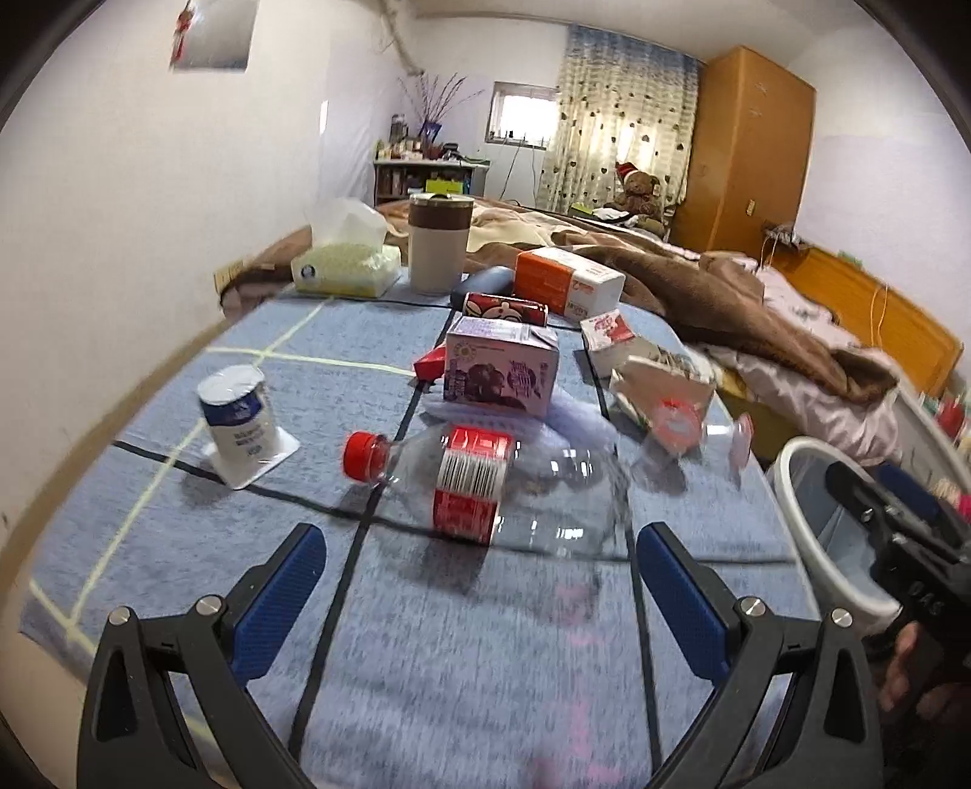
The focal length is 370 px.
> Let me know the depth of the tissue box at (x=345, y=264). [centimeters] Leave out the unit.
42.9
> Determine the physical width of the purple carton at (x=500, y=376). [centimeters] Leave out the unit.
7.1
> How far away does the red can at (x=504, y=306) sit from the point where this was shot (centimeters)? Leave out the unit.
35.8
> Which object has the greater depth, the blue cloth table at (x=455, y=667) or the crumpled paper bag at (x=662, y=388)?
crumpled paper bag
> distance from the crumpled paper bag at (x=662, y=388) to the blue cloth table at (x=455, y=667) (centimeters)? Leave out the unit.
26.0
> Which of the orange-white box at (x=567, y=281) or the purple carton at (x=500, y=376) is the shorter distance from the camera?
purple carton
